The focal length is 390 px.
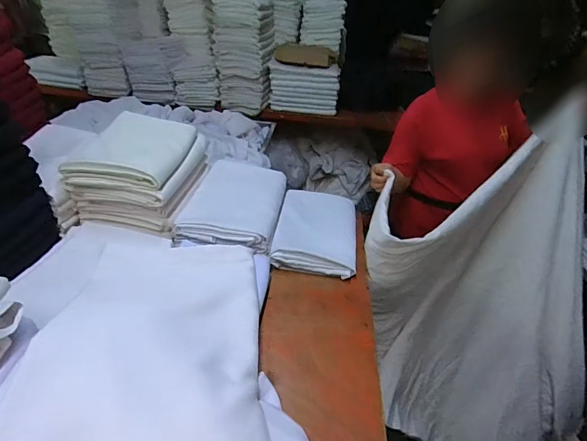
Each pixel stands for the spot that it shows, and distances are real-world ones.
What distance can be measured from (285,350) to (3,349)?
19.02 inches

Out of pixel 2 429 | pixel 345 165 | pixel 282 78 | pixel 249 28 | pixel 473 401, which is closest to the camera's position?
pixel 2 429

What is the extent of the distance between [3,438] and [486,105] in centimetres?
147.0

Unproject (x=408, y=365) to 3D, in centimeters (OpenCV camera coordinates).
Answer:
(36.7, 46.3, 123.6)

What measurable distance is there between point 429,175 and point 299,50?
4.393 ft

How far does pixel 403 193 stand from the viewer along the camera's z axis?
1413 mm

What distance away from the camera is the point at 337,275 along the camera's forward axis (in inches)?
40.27

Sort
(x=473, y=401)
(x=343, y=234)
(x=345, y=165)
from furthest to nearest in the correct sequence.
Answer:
(x=345, y=165), (x=473, y=401), (x=343, y=234)

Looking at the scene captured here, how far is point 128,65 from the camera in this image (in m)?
2.340

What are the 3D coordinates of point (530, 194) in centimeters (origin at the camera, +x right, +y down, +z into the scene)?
(72.0, -7.9, 117.5)

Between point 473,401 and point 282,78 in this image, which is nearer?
point 473,401

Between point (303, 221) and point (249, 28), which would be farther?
point (249, 28)

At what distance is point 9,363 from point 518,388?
4.667 feet

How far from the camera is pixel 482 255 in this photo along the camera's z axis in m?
1.236

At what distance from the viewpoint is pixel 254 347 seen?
0.741 meters

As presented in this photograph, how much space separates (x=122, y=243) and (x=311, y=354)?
0.542 meters

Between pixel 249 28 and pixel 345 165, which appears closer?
pixel 249 28

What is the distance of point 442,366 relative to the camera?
1.349 meters

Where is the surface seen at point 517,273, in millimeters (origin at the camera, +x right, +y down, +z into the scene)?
(704, 166, 1220)

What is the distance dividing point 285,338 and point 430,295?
0.621 metres

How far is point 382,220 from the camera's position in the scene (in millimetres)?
980

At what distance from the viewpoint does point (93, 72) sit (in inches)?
95.19

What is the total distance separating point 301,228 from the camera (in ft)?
3.787
